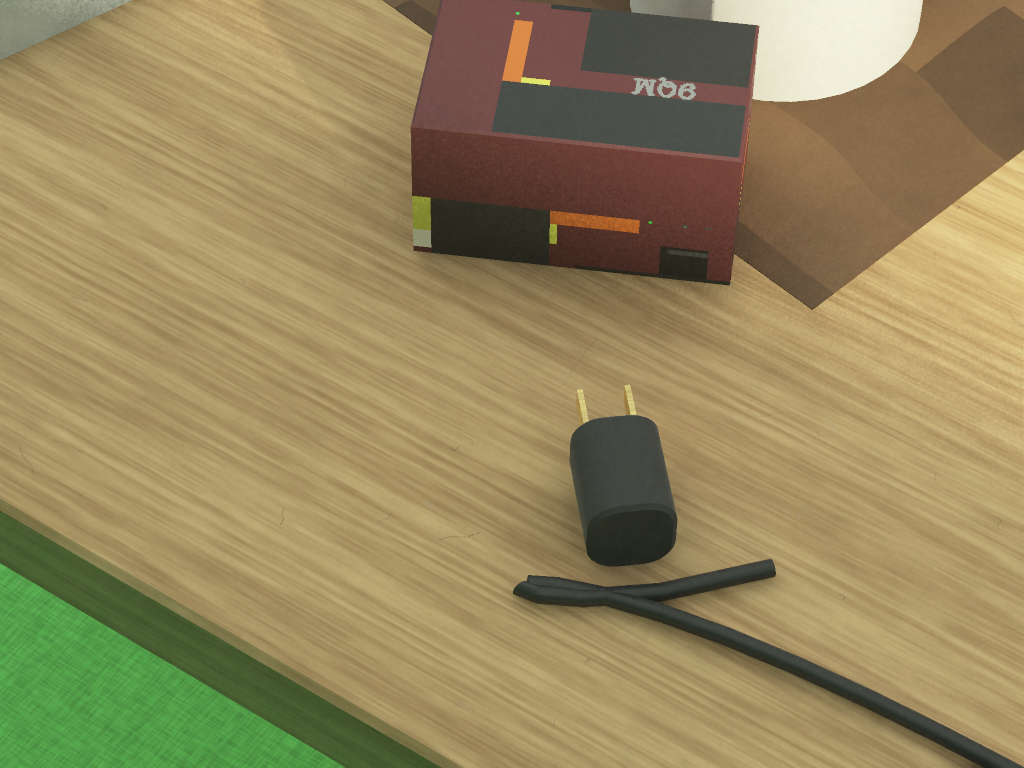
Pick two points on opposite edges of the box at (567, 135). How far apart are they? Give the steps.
Real span ≈ 9.0 cm
Edges: (412, 119), (746, 155)
Span in pixels = √((746 − 412)² + (155 − 119)²) = 336 px
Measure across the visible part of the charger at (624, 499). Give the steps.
Real span ≈ 3.8 cm
Edges: (609, 417), (637, 564)
Span in pixels = √((637 − 609)² + (564 − 417)²) = 150 px
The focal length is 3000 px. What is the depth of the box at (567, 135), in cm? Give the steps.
Depth = focal length × real span ÷ span in pixels = 3000 × 9.0 ÷ 336 = 80.4 cm
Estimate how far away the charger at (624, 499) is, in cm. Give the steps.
Depth = focal length × real span ÷ span in pixels = 3000 × 3.8 ÷ 150 = 76.0 cm
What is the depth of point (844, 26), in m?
0.867
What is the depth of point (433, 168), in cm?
81.7
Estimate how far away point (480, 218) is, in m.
0.829
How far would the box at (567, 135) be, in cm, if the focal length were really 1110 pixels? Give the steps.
Depth = focal length × real span ÷ span in pixels = 1110 × 9.0 ÷ 336 = 29.7 cm
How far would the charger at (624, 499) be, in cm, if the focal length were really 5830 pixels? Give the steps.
Depth = focal length × real span ÷ span in pixels = 5830 × 3.8 ÷ 150 = 147.7 cm
